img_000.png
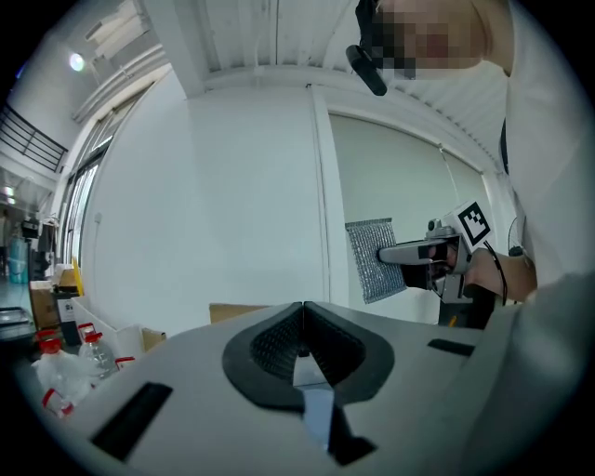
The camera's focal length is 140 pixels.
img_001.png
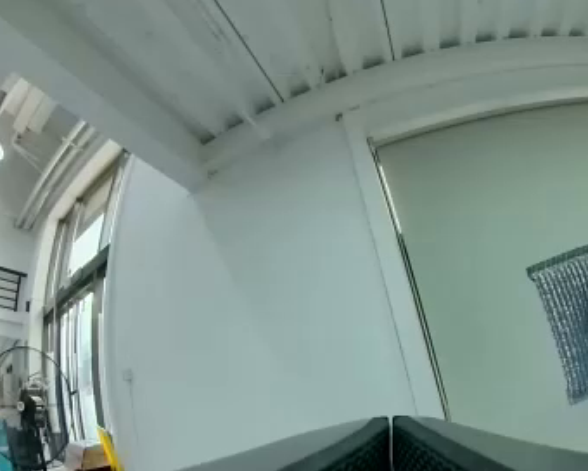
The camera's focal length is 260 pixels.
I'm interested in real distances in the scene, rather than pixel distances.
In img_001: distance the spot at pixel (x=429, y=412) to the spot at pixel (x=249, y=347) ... 0.915 metres.
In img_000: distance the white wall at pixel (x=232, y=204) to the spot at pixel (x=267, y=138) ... 0.493 metres.
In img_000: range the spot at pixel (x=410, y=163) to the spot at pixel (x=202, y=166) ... 1.767 metres.
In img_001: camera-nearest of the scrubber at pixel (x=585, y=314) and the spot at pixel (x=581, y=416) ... The scrubber at pixel (x=585, y=314).
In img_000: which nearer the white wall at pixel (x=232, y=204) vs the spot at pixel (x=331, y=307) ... The spot at pixel (x=331, y=307).
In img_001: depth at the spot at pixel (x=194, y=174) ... 1.838 metres.
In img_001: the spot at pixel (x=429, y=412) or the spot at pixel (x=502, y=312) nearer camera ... The spot at pixel (x=429, y=412).
